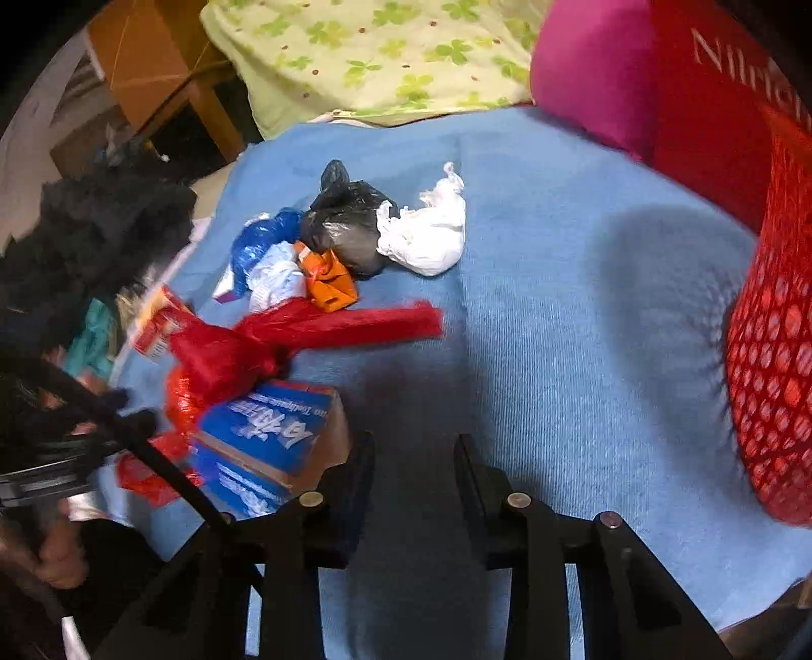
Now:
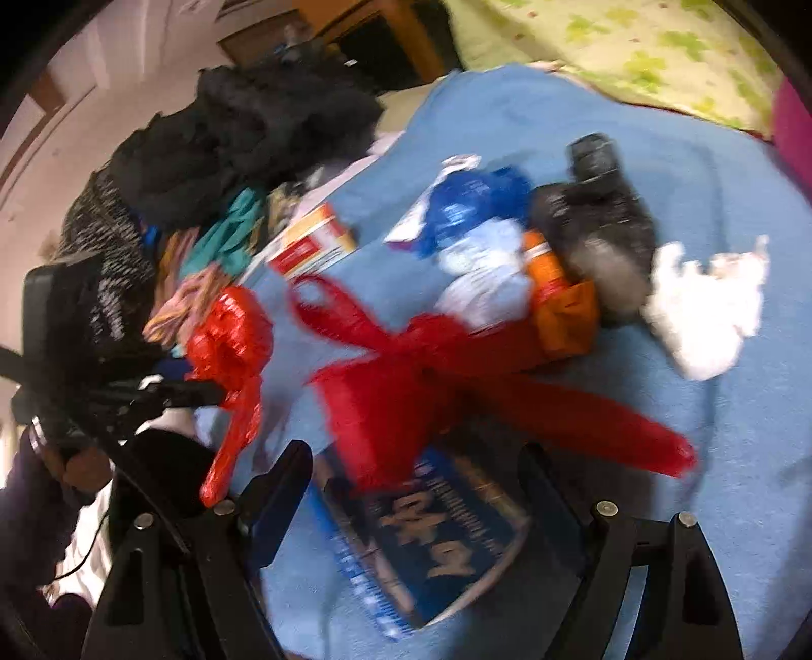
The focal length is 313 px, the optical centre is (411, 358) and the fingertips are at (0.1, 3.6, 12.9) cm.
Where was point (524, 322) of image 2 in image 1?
[303, 295]
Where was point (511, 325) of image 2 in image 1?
[294, 299]
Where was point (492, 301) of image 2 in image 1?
[280, 292]
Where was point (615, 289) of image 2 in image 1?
[351, 245]
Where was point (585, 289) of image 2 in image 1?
[329, 255]
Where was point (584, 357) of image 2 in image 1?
[355, 303]
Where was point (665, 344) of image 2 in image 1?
[406, 267]
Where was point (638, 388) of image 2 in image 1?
[394, 299]
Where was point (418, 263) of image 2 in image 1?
[239, 302]
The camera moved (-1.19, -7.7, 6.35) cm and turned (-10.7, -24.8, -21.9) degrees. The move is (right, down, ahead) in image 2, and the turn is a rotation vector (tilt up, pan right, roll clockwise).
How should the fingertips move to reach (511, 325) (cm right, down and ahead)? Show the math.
In image 1: (294, 299)
Lens distortion: small
With the camera's turn undone = (294, 299) rotated by (10.7, 24.8, 21.9) degrees = (471, 226)
Shift in y = 226 - 325 = -99 px
Pixels from centre = 226 - 358 = -132 px
Depth = (focal length × move down - pixels from centre × move ahead) / shift = (313 × (-7.7) - (-132) × 6.35) / (-99) = (-2410.1 - (-838.2)) / (-99) = -1571.9 / (-99) = 15.9 cm
Right of the camera ≈ 5.3 cm
Down from the camera ≈ -1.7 cm
Offset = (right, down, depth) - fingertips = (5.3, -1.7, 15.9) - (0.1, 3.6, 12.9) = (5.2, -5.3, 3.0) cm
Is that point where the fingertips would close? no
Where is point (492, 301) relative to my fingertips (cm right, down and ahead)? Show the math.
In image 1: (280, 292)
Lens distortion: too large to triangulate
Depth by eye ≈ 15.0 cm
Right of the camera = (x - centre x) × depth / focal length = (492 - 411) × 15.0 / 313 = 3.9 cm
Down from the camera = (y - centre y) × depth / focal length = (301 - 358) × 15.0 / 313 = -2.7 cm
Offset = (right, down, depth) - fingertips = (3.9, -2.7, 15.0) - (0.1, 3.6, 12.9) = (3.8, -6.3, 2.1) cm
Is that point where the fingertips would close? no
